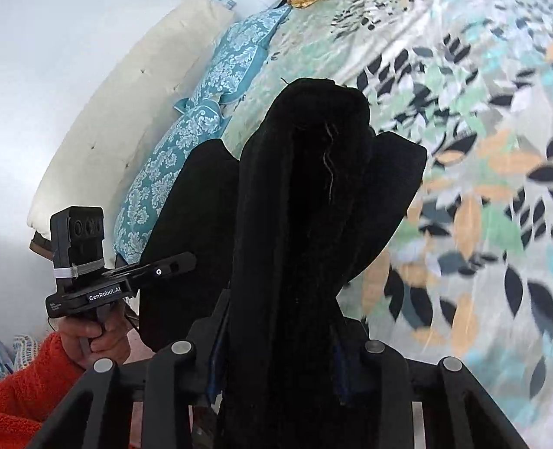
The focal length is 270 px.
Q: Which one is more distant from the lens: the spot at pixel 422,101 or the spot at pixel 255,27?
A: The spot at pixel 255,27
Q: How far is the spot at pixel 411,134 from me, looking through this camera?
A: 255 mm
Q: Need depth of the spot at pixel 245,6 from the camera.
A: 1572 mm
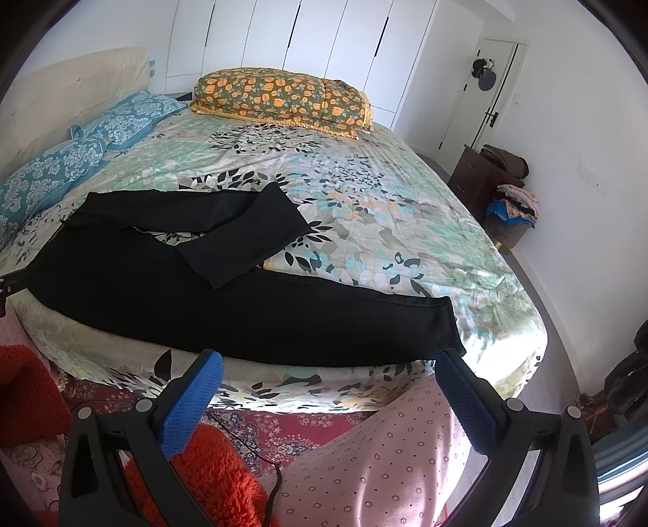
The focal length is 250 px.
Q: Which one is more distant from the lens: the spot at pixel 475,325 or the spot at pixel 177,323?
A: The spot at pixel 475,325
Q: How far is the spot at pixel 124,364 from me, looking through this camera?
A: 215 mm
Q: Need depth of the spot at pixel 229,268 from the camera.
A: 335 mm
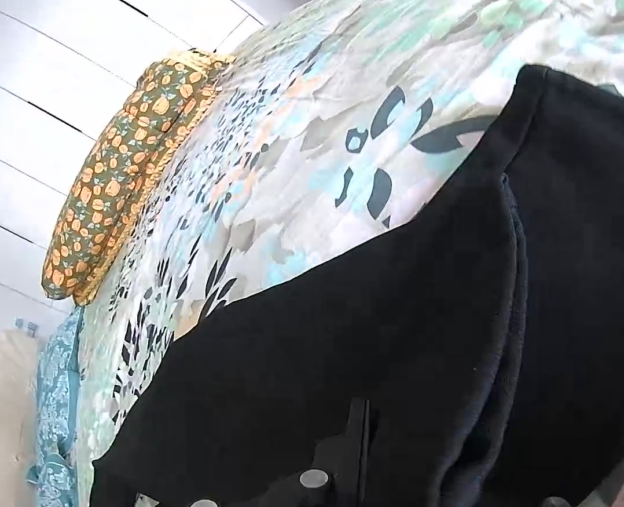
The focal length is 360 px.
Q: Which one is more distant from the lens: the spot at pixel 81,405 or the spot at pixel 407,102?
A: The spot at pixel 81,405
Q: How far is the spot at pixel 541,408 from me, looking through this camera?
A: 88 mm
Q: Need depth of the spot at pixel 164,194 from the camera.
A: 786 mm
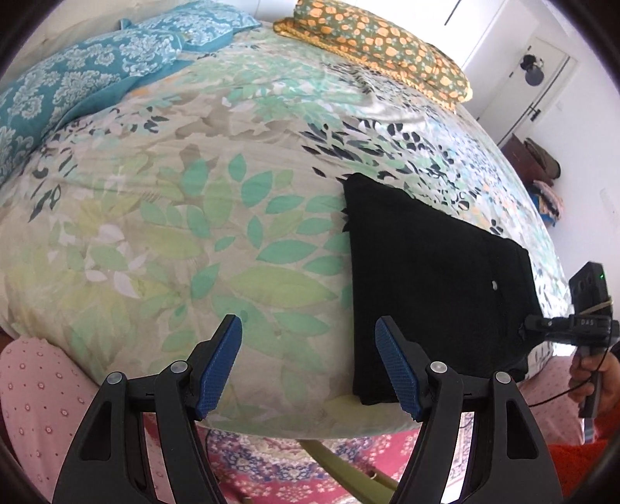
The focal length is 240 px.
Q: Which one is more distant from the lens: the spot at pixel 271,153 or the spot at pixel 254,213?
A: The spot at pixel 271,153
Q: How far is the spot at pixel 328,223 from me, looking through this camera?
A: 253 mm
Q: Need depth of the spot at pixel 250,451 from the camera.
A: 412 mm
